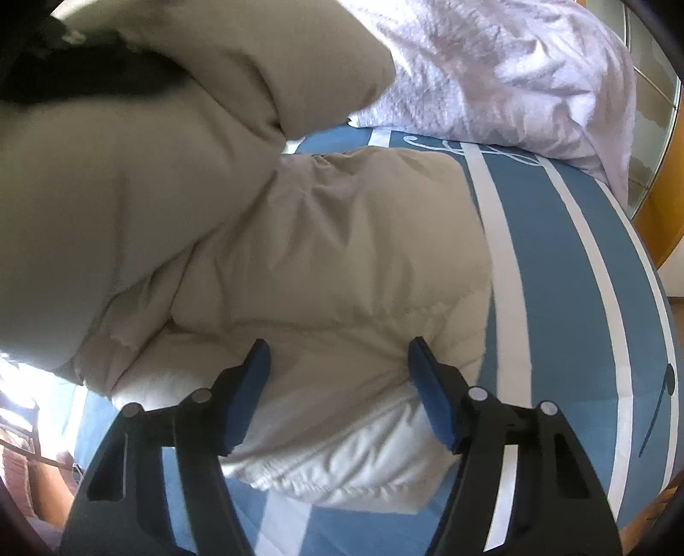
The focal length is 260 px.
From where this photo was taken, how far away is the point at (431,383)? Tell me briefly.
Depth: 8.7 cm.
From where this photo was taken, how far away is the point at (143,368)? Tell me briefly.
Depth: 11.2 cm.
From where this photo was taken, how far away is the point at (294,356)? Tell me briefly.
Depth: 11.7 cm.
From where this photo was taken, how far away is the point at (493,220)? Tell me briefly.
Depth: 21.5 cm.
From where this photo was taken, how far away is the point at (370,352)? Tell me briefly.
Depth: 11.9 cm.
